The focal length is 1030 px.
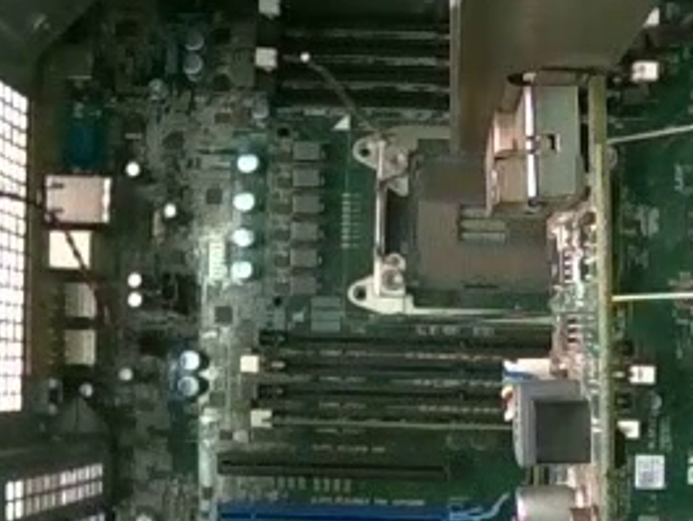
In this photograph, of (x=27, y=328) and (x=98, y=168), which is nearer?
(x=27, y=328)

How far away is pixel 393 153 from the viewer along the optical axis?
41.0 centimetres

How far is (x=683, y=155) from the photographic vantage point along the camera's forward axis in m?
0.399

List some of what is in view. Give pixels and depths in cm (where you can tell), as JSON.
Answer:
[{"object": "motherboard", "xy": [328, 435], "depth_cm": 40.2}, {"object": "gpu", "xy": [589, 407]}]

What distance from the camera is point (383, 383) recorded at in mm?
401

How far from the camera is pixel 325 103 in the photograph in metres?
0.417

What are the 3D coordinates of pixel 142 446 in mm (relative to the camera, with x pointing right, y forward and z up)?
(-80, 413, -74)

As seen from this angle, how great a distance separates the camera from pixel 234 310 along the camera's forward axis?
41.4cm

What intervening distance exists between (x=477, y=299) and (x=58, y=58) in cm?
17.9

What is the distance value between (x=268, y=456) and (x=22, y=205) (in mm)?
127

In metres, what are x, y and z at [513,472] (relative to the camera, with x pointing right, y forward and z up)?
(0.065, 0.393, -0.083)

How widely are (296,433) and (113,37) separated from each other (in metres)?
0.171

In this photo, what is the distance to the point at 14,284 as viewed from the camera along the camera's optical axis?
379 mm

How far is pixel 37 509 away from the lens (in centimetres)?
34.2

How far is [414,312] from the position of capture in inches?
15.88

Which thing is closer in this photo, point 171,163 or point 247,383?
point 247,383

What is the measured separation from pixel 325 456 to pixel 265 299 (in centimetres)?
6.6
